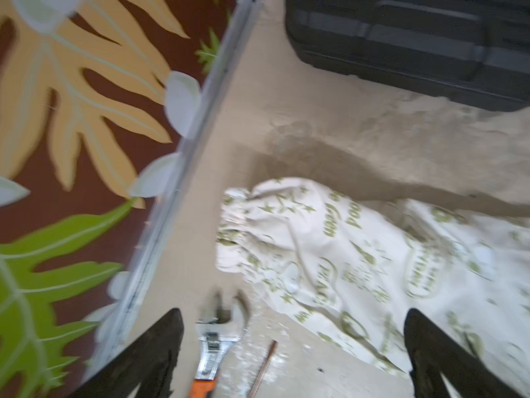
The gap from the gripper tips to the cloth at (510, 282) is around 0.21 metres.
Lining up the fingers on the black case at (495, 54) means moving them 0.15 metres right and 0.10 metres up.
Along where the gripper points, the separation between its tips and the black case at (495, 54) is 0.13 metres.
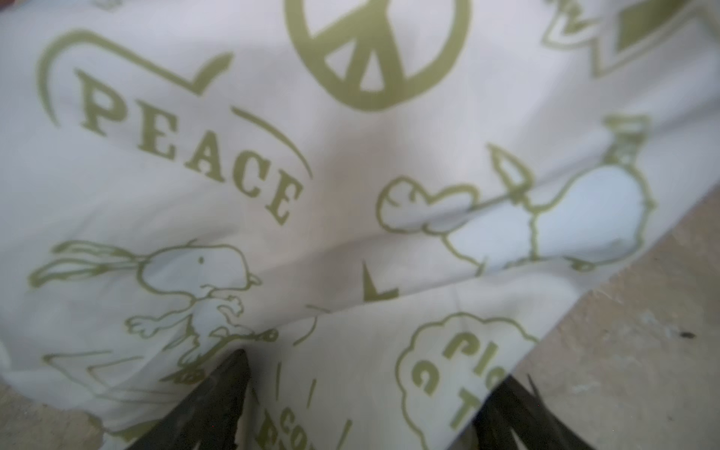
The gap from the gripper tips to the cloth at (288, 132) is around 0.08 metres.
